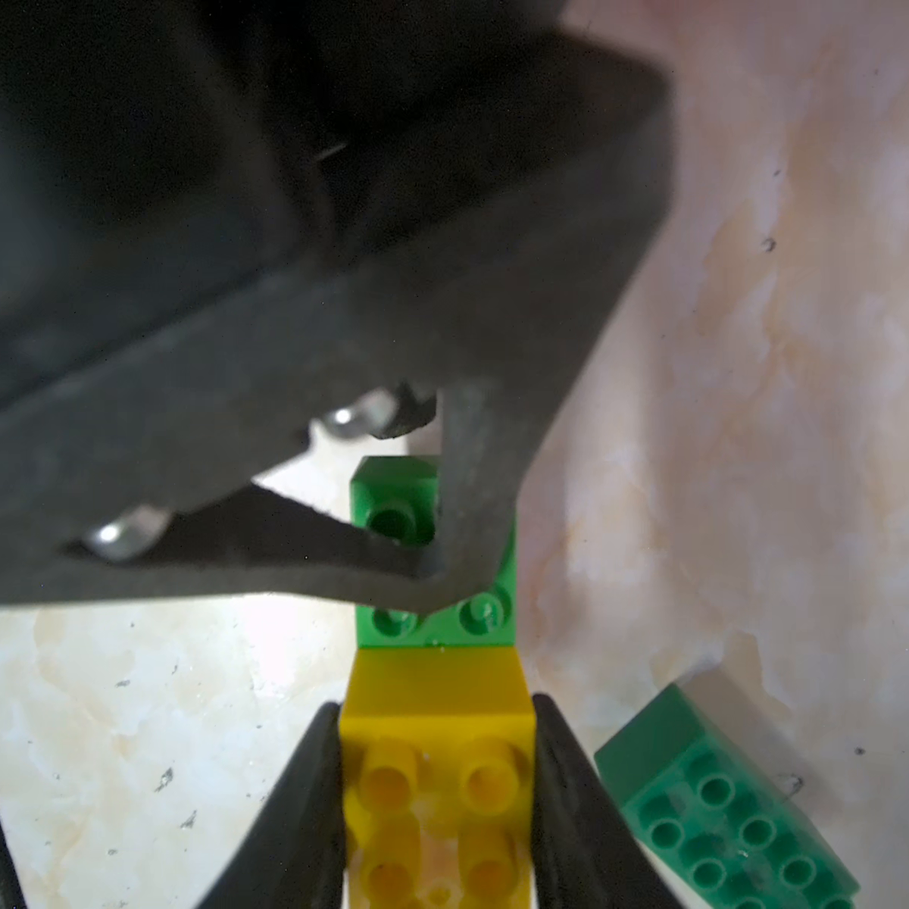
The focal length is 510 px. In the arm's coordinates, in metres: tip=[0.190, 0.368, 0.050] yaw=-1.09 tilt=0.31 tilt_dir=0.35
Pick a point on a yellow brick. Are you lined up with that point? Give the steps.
Yellow brick: at (438, 724)
Spot straight below the gripper: (445, 734)
Gap right in the picture ≈ -0.001 m
Gap up in the picture ≈ 0.011 m
Picture right, in the arm's axes = (cos(yaw), sin(yaw)) = (cos(-1.09), sin(-1.09)) = (0.462, -0.887)
Picture up, in the arm's axes = (-sin(yaw), cos(yaw)) = (0.887, 0.462)
Move = gap right × picture right + gap up × picture up = -0.001 × (0.462, -0.887) + 0.011 × (0.887, 0.462) = (0.009, 0.006) m
New position = tip + move = (0.190, 0.368) + (0.009, 0.006) = (0.199, 0.374) m
Length of the move = √(0.009² + 0.006²) = 0.011 m
Lined up (within 0.02 m)? 0.011 < 0.02, so yes
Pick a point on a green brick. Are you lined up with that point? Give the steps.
Green brick: at (701, 806)
Spot straight below the gripper: (445, 734)
Gap right in the picture ≈ 0.066 m
Gap up in the picture ≈ -0.039 m
Picture right, in the arm's axes = (cos(yaw), sin(yaw)) = (cos(-1.09), sin(-1.09)) = (0.462, -0.887)
Picture up, in the arm's axes = (-sin(yaw), cos(yaw)) = (0.887, 0.462)
Move = gap right × picture right + gap up × picture up = 0.066 × (0.462, -0.887) + (-0.039) × (0.887, 0.462) = (-0.004, -0.077) m
New position = tip + move = (0.190, 0.368) + (-0.004, -0.077) = (0.186, 0.291) m
Length of the move = √((-0.004)² + (-0.077)²) = 0.077 m
Lined up (within 0.02 m)? 0.077 ≥ 0.02, so no
